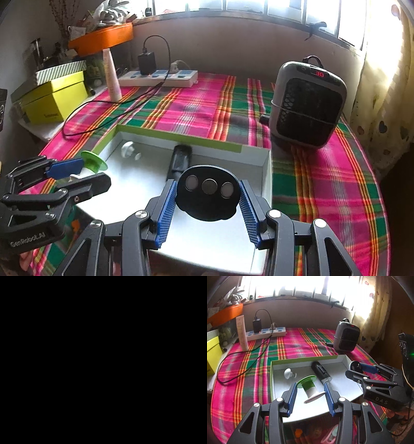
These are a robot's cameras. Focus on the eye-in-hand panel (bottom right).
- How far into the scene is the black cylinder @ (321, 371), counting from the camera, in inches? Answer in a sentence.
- From the viewpoint of this photo, the black cylinder @ (321, 371) is 8.0 inches away.
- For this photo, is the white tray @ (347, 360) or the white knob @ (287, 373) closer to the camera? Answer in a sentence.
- Between the white tray @ (347, 360) and the white knob @ (287, 373), the lens is nearest to the white knob.
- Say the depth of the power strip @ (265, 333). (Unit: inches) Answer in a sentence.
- Looking through the camera, the power strip @ (265, 333) is about 12.6 inches away.
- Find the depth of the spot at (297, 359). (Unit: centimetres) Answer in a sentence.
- The camera is separated from the spot at (297, 359) by 20.9 centimetres.
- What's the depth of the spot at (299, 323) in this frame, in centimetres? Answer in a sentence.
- The spot at (299, 323) is at a depth of 52.3 centimetres.
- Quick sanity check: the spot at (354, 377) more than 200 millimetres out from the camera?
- no
